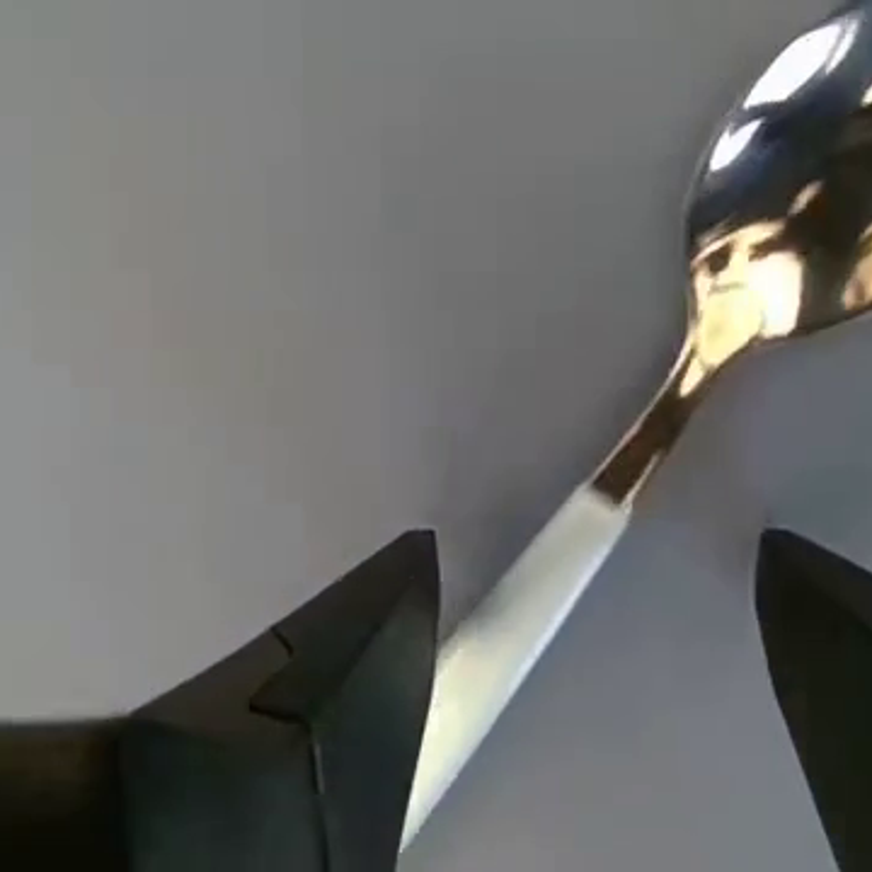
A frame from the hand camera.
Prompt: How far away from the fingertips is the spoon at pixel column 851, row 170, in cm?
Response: 6.0

